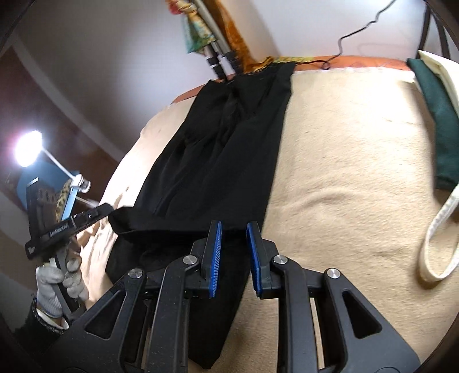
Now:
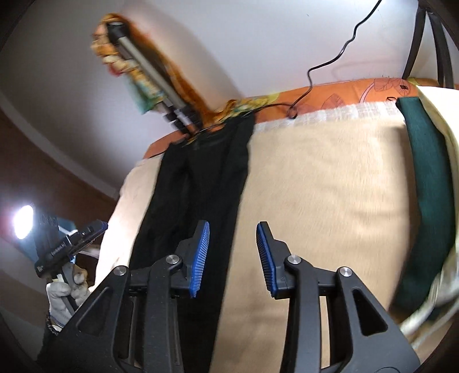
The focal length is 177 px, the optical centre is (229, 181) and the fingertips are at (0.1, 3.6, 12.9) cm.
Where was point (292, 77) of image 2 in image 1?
[324, 46]
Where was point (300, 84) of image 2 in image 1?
[330, 53]
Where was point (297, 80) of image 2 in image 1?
[328, 49]
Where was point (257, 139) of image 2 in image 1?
[296, 81]
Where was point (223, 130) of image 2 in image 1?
[264, 72]
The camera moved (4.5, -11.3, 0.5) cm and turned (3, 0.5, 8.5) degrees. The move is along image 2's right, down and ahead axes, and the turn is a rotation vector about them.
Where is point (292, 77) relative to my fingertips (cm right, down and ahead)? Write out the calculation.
Match in image 1: (324, 46)
Lens distortion: too large to triangulate
Estimated depth ≈ 24.9 cm
Right of the camera ≈ 10.6 cm
Down from the camera ≈ -17.6 cm
From the fingertips = (right, down, depth) - fingertips = (10.6, -17.6, 24.9) - (0.1, 3.6, 12.9) = (10.5, -21.2, 12.0) cm
Between the fingers? no
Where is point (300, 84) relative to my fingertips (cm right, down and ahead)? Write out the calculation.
Match in image 1: (330, 53)
Lens distortion: too large to triangulate
Estimated depth ≈ 25.6 cm
Right of the camera ≈ 12.2 cm
Down from the camera ≈ -16.8 cm
From the fingertips = (right, down, depth) - fingertips = (12.2, -16.8, 25.6) - (0.1, 3.6, 12.9) = (12.1, -20.4, 12.7) cm
Between the fingers? no
